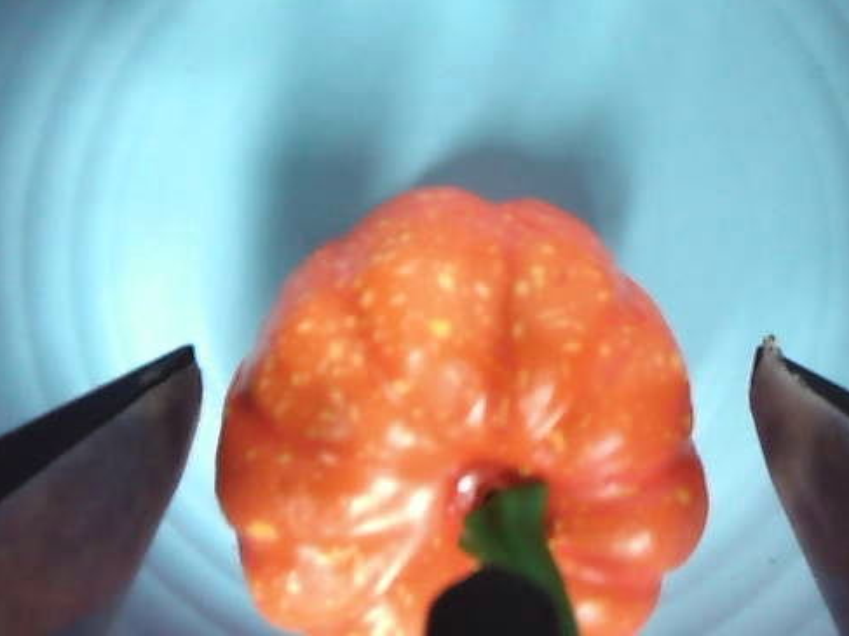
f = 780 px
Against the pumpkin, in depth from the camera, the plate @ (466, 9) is farther.
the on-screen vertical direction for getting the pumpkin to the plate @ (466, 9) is up
